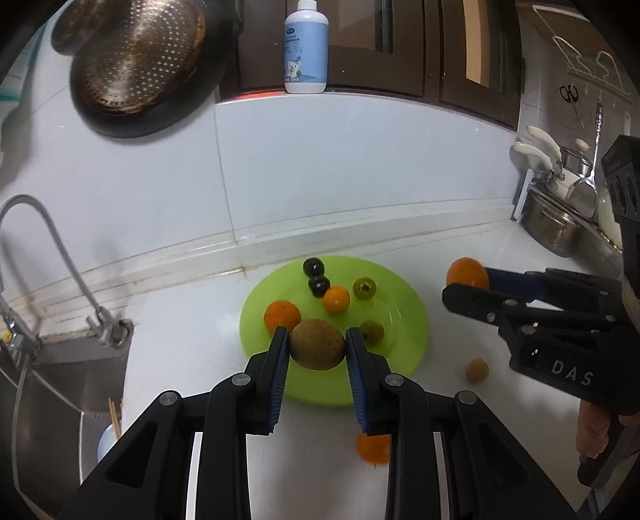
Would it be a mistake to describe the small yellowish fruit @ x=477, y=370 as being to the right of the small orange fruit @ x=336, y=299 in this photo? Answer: no
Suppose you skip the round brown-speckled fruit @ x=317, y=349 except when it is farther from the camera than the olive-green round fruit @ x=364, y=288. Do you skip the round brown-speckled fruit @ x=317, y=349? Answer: yes
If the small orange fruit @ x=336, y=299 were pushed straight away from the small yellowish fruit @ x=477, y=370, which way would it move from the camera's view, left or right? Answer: left
